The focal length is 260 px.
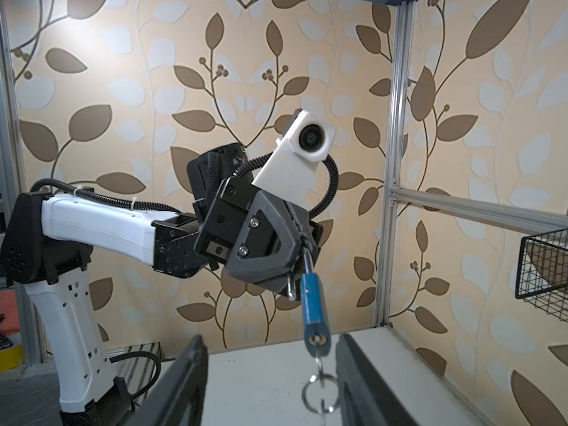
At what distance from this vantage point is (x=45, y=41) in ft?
1.85

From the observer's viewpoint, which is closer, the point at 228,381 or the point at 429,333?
the point at 228,381

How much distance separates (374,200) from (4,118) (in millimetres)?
1004

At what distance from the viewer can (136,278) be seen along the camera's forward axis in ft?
2.34

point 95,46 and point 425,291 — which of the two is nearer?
point 95,46

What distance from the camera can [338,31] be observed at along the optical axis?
740mm

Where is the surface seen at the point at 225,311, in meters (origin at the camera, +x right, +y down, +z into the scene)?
(-0.179, 0.280, 0.800)

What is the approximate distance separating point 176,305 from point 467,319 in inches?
29.73

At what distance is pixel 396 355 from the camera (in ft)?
2.51

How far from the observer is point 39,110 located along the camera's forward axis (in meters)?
0.58

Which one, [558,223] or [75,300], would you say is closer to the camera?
[75,300]

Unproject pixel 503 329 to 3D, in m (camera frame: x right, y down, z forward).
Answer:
(0.456, 0.226, 0.571)

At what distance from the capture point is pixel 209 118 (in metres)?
0.69

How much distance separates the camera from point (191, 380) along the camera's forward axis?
8.4 cm

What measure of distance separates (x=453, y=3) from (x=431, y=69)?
0.464 ft

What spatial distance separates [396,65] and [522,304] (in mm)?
667

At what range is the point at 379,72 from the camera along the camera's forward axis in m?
0.80
